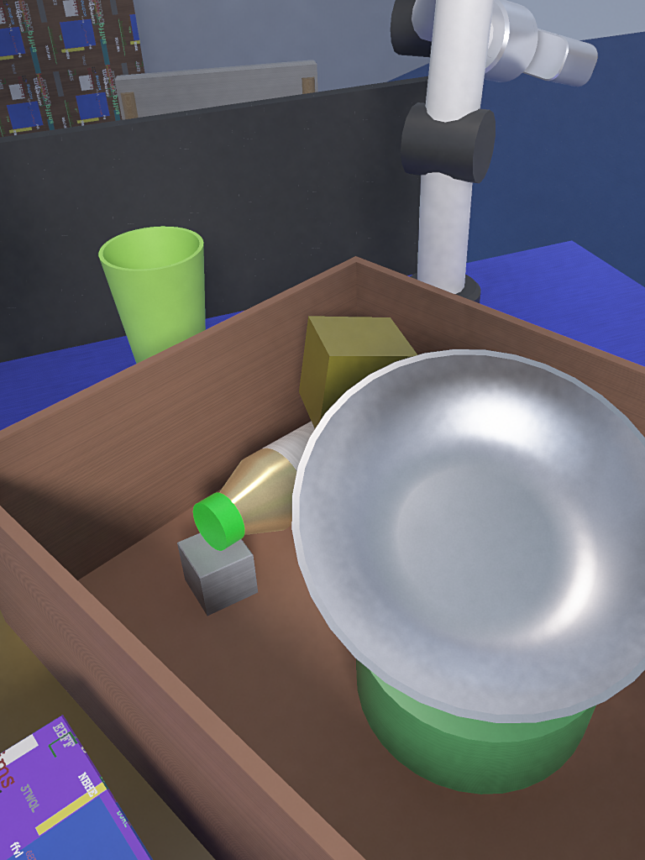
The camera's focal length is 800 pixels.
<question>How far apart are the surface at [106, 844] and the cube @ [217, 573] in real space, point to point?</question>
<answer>17.2 cm</answer>
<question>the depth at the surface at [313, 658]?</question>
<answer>42.8 cm</answer>
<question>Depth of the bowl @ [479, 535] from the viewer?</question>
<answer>35.8 cm</answer>
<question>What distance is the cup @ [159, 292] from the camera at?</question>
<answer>58.4 cm</answer>
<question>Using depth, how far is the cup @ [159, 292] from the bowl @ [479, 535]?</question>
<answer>33.0 cm</answer>
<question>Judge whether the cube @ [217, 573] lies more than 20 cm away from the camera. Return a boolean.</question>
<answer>True</answer>
